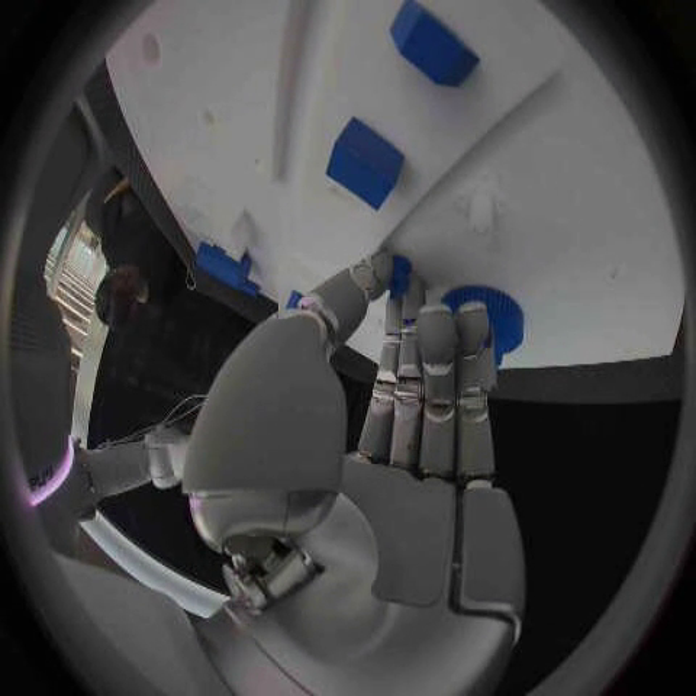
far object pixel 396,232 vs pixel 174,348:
pixel 174,348
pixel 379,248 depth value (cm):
12
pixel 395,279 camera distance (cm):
11
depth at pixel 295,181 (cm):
9
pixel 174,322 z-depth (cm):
100
